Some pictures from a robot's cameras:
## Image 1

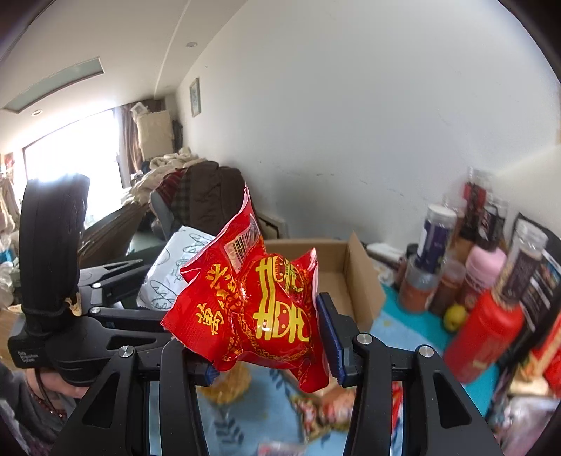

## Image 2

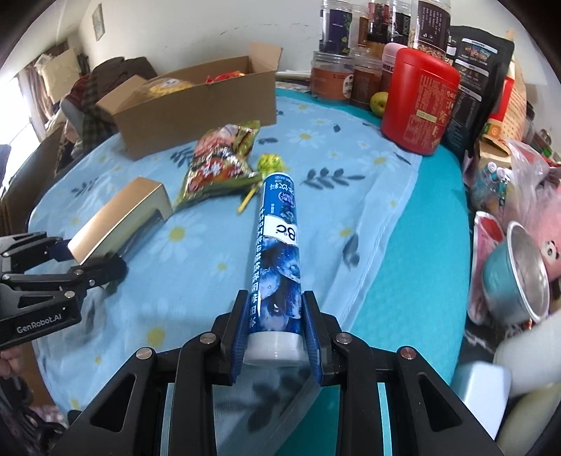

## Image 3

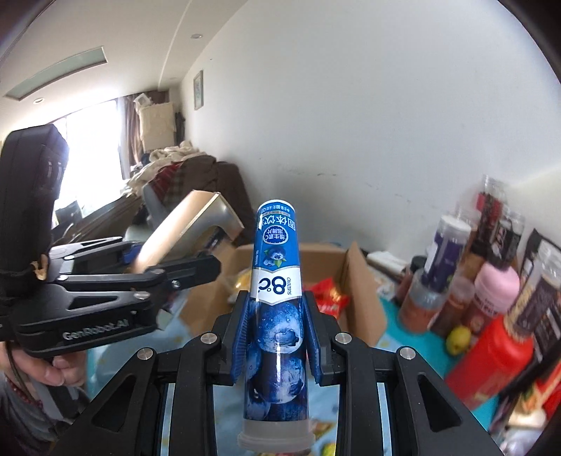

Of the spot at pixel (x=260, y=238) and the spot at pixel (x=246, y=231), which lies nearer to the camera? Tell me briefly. the spot at pixel (x=260, y=238)
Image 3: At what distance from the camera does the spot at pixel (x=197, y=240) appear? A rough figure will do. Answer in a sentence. Its depth is about 135 mm.
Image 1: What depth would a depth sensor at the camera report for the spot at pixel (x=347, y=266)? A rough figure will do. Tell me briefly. Somewhere near 474 mm.
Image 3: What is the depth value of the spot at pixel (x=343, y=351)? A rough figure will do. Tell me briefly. 66 mm.
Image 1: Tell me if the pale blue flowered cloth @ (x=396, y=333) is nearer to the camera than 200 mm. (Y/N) N
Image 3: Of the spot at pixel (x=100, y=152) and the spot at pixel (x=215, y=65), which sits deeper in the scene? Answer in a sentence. The farther one is the spot at pixel (x=100, y=152).
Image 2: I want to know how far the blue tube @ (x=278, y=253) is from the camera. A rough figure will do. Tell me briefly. Maybe 123 mm.
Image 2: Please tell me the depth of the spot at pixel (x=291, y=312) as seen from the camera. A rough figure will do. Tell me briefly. Roughly 102 mm.
